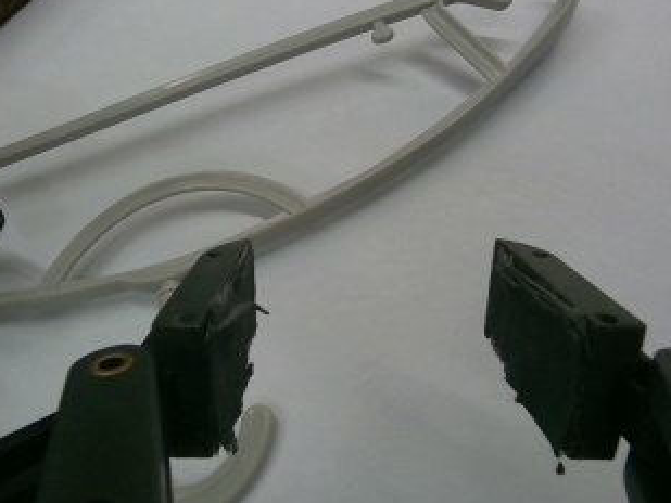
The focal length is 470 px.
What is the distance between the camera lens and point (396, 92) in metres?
0.226

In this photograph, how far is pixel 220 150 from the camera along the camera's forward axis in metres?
0.231

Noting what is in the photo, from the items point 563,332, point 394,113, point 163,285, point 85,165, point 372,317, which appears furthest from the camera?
point 85,165

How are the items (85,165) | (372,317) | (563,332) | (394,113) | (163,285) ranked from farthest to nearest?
1. (85,165)
2. (394,113)
3. (163,285)
4. (372,317)
5. (563,332)

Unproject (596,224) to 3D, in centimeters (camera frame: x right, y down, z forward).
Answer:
(9.5, -1.0, 17.2)

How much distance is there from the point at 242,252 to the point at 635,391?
71 millimetres

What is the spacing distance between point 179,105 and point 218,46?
1.86 inches

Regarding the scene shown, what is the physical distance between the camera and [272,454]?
156 millimetres

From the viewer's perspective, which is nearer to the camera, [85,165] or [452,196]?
[452,196]

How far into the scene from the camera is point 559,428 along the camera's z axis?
7.6cm

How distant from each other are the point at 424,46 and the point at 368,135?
62mm

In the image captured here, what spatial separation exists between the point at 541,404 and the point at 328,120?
0.570 ft

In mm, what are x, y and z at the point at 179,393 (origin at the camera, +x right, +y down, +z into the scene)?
(-24, 21, 71)

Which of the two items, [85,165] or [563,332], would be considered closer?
[563,332]

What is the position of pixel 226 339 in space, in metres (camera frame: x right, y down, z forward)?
(-0.018, 0.015, 0.079)

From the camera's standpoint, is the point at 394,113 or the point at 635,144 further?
the point at 394,113

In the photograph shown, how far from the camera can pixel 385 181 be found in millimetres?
201

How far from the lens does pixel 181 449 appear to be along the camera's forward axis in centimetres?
7.3

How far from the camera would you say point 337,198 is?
7.77 inches

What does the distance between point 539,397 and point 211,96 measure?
8.94 inches

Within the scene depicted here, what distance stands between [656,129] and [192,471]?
0.710ft

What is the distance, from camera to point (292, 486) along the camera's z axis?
15.0 cm

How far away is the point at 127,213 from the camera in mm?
222
